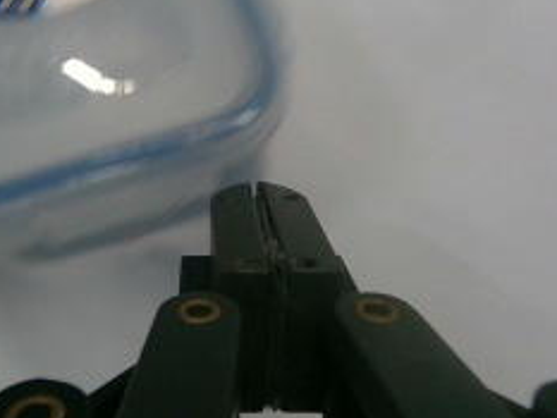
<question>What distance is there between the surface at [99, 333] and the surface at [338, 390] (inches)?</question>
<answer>3.4 inches</answer>
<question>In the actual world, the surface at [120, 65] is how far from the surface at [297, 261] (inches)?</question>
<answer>4.7 inches</answer>
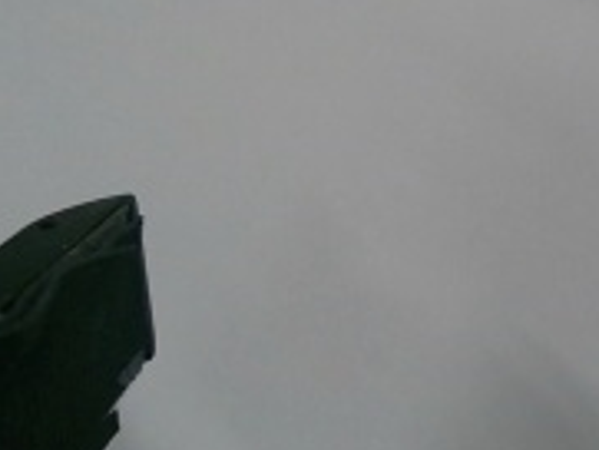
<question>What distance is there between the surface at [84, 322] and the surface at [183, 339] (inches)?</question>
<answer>3.5 inches</answer>
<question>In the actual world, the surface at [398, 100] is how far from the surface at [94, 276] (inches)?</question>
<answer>4.9 inches</answer>
